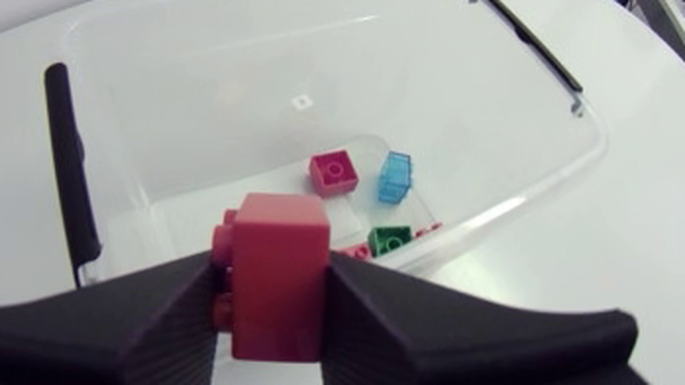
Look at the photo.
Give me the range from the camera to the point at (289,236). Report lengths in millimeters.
The camera is 90 mm from the point at (289,236).
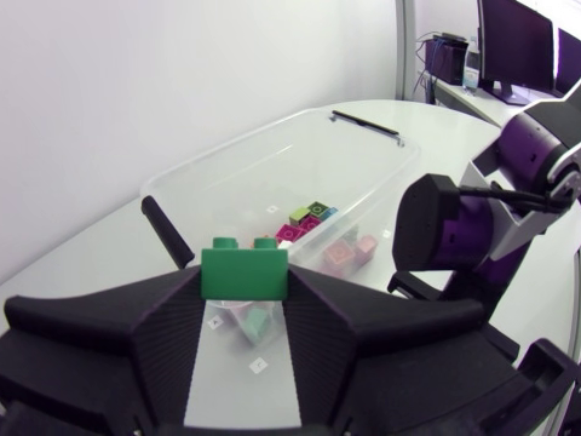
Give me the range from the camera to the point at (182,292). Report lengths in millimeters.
The camera is 68 mm from the point at (182,292).
